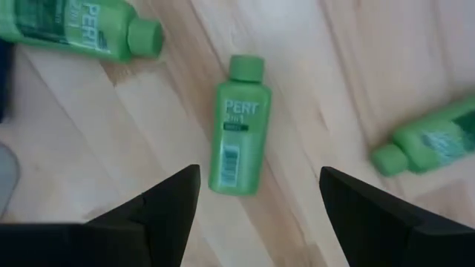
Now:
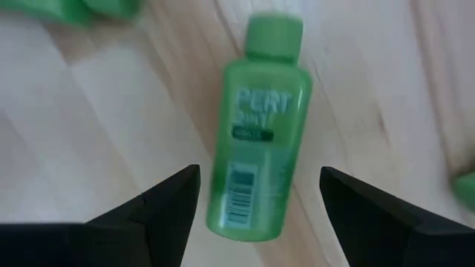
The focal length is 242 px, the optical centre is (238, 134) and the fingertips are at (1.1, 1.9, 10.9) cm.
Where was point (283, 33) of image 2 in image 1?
[252, 67]
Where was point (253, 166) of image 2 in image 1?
[236, 146]
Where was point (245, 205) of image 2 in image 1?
[232, 171]
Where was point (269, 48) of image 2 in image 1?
[244, 76]
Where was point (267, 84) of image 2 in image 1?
[243, 97]
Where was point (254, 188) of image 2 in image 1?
[237, 160]
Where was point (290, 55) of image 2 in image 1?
[257, 79]
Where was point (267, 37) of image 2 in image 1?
[243, 69]
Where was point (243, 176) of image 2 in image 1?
[231, 151]
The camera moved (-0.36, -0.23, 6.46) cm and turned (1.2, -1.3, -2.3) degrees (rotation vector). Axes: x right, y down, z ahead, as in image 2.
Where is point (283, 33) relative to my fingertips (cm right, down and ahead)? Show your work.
Same point in image 1: (252, 67)
Lens distortion: small
Without the rotation = (252, 67) rotated by (-1.2, 1.3, 2.3) degrees = (260, 73)
Parallax in y = 73 - 33 = 40 px
Pixels from centre = 73 - 134 = -61 px
Depth = (focal length × move down - pixels from centre × move ahead) / parallax = (242 × (-0.23) - (-61) × 6.46) / 40 = (-55.66 - (-394.06)) / 40 = 338.4 / 40 = 8.5 cm
Right of the camera = (x - centre x) × depth / focal length = (283 - 238) × 8.5 / 242 = 1.6 cm
Down from the camera = (y - centre y) × depth / focal length = (33 - 134) × 8.5 / 242 = -3.5 cm
From the fingertips = (right, down, depth) - fingertips = (1.6, -3.5, 8.5) - (1.1, 1.9, 10.9) = (0.5, -5.4, -2.4) cm
Is that point where the fingertips would close? no
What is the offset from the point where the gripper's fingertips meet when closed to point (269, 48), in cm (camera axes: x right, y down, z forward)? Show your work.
Same point in image 1: (244, 76)
Lens distortion: small
Without the rotation = (244, 76) rotated by (-1.2, 1.3, 2.3) degrees = (252, 82)
Parallax in y = 82 - 48 = 34 px
Pixels from centre = 82 - 134 = -52 px
Depth = (focal length × move down - pixels from centre × move ahead) / parallax = (242 × (-0.23) - (-52) × 6.46) / 34 = (-55.66 - (-335.92)) / 34 = 280.26 / 34 = 8.2 cm
Right of the camera = (x - centre x) × depth / focal length = (269 - 238) × 8.2 / 242 = 1.1 cm
Down from the camera = (y - centre y) × depth / focal length = (48 - 134) × 8.2 / 242 = -2.9 cm
From the fingertips = (right, down, depth) - fingertips = (1.1, -2.9, 8.2) - (1.1, 1.9, 10.9) = (0.0, -4.8, -2.7) cm
Is that point where the fingertips would close? no
